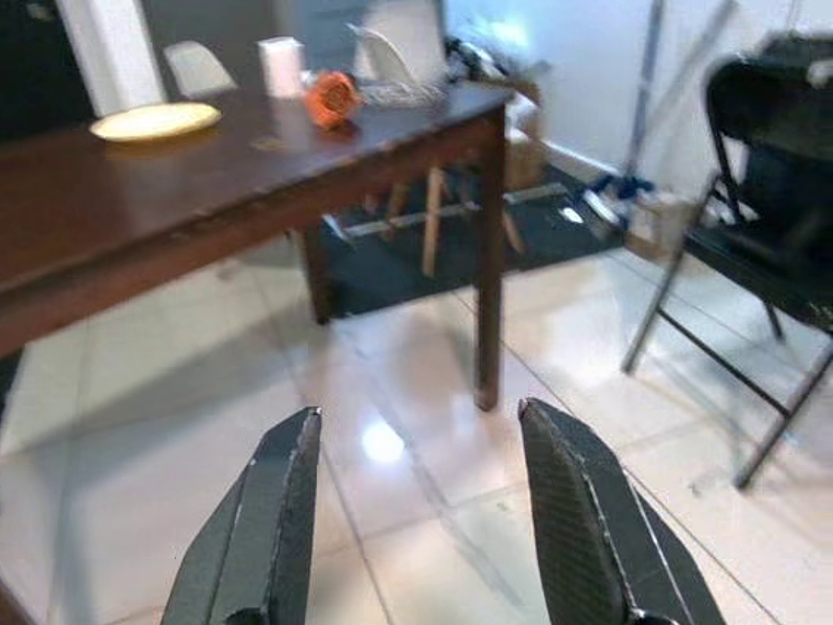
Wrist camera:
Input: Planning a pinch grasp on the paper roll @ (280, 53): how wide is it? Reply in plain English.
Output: A gripper closing on the paper roll @ (280, 53) needs an opening of about 2.9 in.
